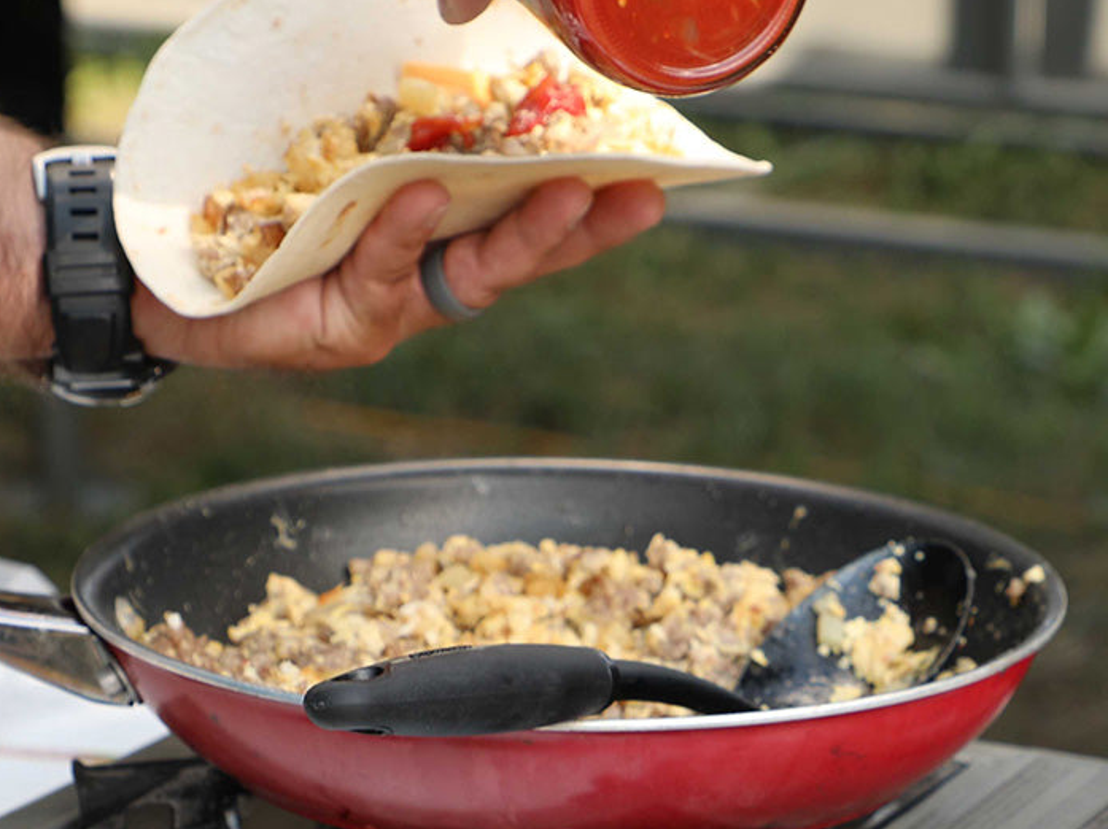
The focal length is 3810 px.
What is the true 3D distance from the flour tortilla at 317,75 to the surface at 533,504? about 0.16 m
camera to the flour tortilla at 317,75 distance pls about 1.27 m
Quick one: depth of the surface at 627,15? about 1.09 m
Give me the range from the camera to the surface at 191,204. about 1.25 m
